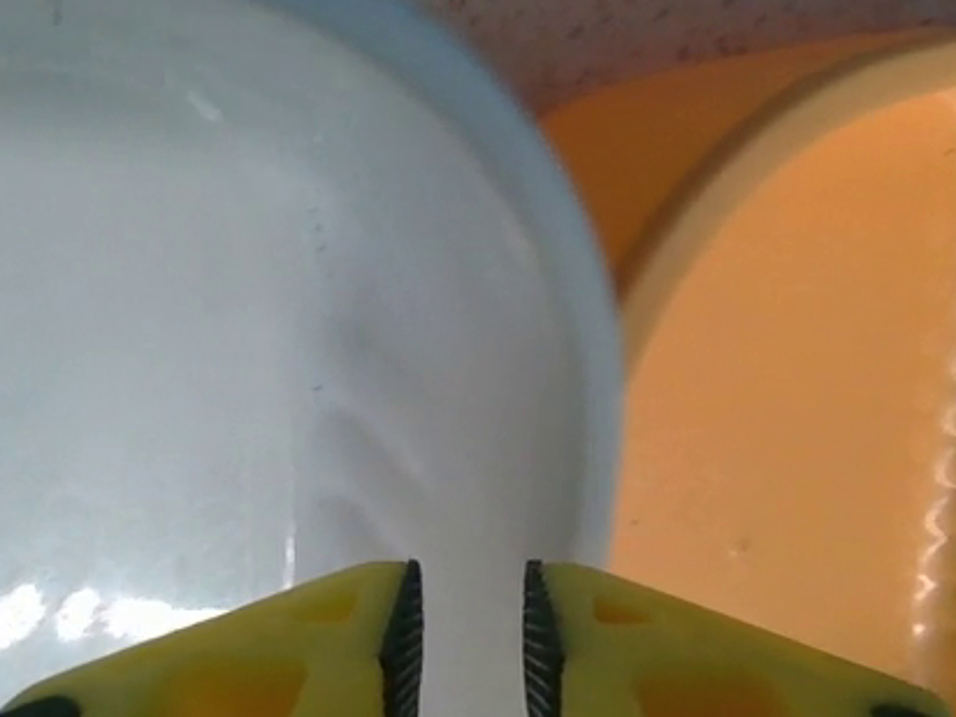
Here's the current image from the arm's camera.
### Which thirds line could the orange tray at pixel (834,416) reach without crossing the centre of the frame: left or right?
right

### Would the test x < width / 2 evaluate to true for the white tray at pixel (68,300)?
yes

